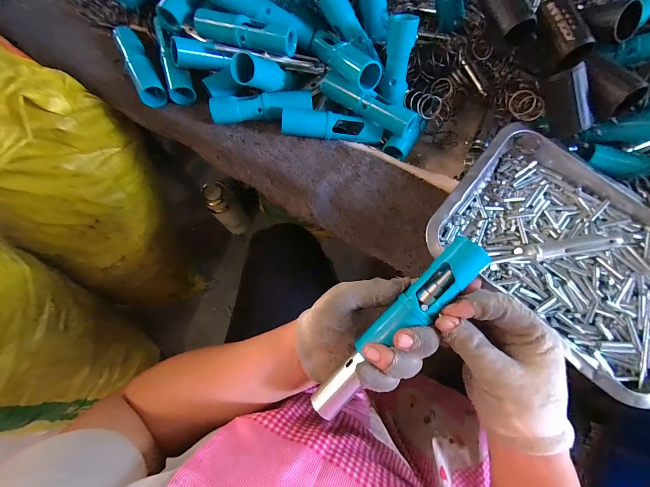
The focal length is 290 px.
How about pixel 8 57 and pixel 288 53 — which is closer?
pixel 288 53

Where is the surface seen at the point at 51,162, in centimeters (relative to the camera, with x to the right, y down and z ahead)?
(-44.4, -13.1, 46.4)

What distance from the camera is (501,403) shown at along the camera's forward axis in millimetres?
196

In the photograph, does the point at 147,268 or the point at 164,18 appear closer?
the point at 164,18

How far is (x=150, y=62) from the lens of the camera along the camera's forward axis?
36.1 cm

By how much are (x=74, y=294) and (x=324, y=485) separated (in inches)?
24.35

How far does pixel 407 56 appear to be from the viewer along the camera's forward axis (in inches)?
11.95

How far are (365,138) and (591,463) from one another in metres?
0.74

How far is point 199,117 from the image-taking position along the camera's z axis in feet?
1.17

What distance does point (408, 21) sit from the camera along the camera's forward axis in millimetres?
286

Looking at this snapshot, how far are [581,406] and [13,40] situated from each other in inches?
45.69

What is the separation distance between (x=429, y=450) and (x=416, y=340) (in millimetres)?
302

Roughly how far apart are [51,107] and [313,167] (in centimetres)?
33.4

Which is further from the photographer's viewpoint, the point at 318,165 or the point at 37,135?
the point at 37,135

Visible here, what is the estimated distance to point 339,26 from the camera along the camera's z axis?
0.33 metres

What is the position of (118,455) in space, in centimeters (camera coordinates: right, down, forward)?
(-15.3, 15.7, 21.2)

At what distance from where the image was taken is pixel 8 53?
377 millimetres

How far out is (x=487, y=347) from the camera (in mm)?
201

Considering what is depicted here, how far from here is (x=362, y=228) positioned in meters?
0.34

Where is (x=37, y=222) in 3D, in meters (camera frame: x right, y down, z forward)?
(-0.501, -0.036, 0.498)

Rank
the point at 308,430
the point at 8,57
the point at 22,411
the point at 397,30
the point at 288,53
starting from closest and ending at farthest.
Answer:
the point at 308,430 → the point at 397,30 → the point at 288,53 → the point at 8,57 → the point at 22,411

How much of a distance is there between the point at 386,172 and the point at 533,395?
0.24 metres

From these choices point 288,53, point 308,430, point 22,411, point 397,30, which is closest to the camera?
point 308,430
